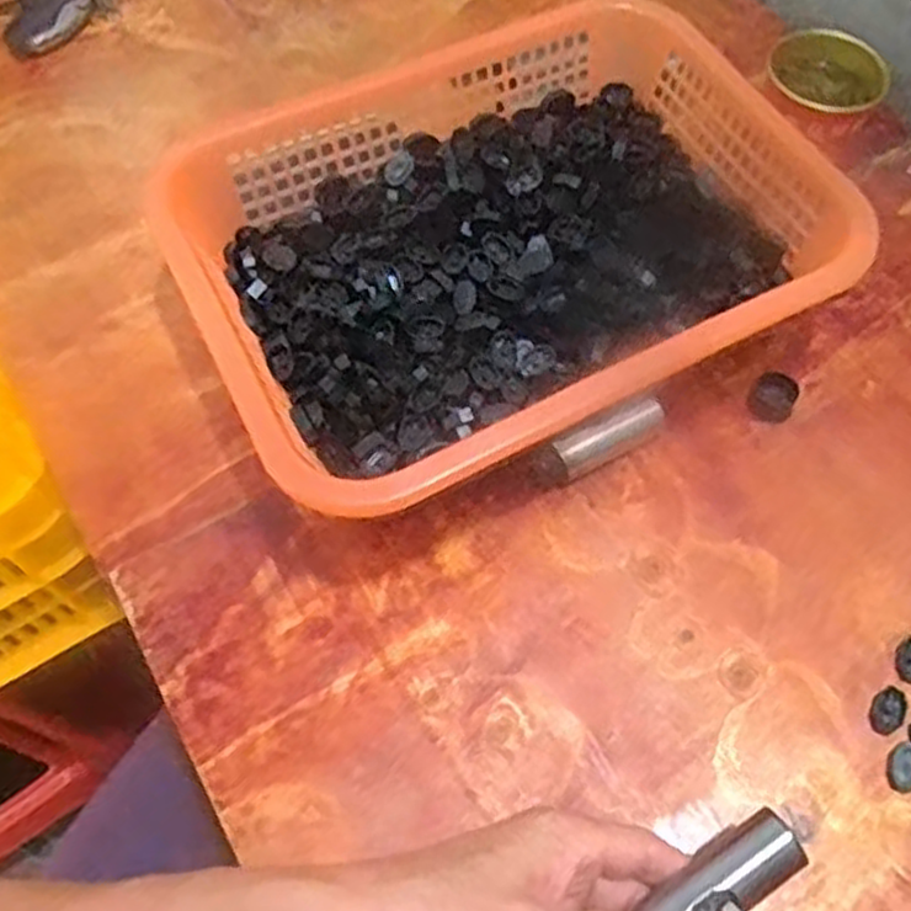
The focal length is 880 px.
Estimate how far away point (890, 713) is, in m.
0.419
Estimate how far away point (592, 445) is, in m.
0.477
